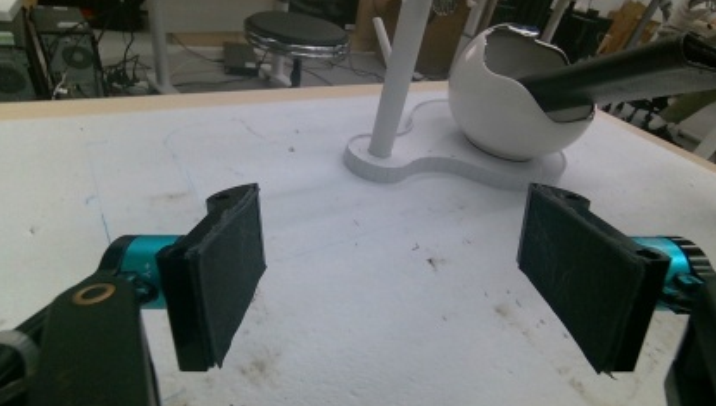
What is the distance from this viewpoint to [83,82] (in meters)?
1.310

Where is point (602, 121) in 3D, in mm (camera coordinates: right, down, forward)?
(377, -125, 571)

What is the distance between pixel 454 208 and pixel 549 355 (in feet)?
0.420

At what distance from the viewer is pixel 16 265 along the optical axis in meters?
0.186

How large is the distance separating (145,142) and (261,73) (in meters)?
1.950

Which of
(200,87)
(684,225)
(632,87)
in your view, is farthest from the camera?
(200,87)

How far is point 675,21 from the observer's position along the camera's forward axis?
8.119 ft

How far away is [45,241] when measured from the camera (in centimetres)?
20.0

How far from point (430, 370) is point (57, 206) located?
232 millimetres

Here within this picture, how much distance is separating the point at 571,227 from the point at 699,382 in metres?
0.033

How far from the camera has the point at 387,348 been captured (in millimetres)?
190

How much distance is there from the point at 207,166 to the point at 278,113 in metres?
0.117

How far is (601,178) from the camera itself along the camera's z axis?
0.402m

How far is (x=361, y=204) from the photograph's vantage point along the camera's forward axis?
0.281 m

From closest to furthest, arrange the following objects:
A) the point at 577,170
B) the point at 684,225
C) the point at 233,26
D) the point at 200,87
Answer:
the point at 684,225, the point at 577,170, the point at 233,26, the point at 200,87

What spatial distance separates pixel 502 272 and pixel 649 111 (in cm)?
336.3

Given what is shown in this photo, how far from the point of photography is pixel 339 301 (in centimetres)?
20.6

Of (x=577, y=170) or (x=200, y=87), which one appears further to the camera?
(x=200, y=87)

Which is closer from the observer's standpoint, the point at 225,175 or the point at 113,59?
the point at 225,175

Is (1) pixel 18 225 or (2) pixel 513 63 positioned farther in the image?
(2) pixel 513 63

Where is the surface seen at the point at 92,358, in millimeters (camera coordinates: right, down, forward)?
(-37, 22, 52)

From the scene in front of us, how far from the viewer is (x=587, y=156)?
1.456ft

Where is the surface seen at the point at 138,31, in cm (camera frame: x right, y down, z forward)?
(-130.0, -101.4, 221.2)
